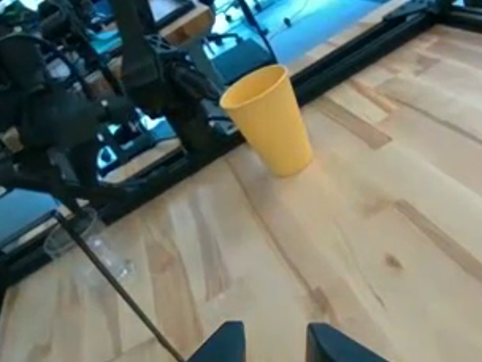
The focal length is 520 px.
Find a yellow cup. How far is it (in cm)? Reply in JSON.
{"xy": [257, 100], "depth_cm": 54.4}
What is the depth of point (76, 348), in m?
0.559
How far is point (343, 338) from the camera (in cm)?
9.8
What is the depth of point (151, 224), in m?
0.692
